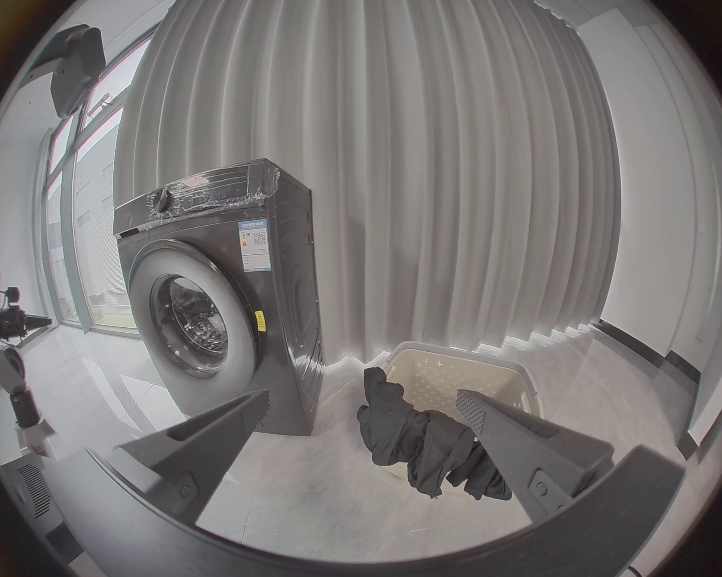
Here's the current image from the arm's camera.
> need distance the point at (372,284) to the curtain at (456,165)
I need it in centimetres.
64.2 cm.
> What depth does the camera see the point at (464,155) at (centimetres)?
69.9 cm.
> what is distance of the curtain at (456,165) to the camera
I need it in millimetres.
732 mm.
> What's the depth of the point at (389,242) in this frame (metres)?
0.895 m.
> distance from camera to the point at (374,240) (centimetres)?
82.8 cm.
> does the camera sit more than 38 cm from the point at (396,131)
Yep.
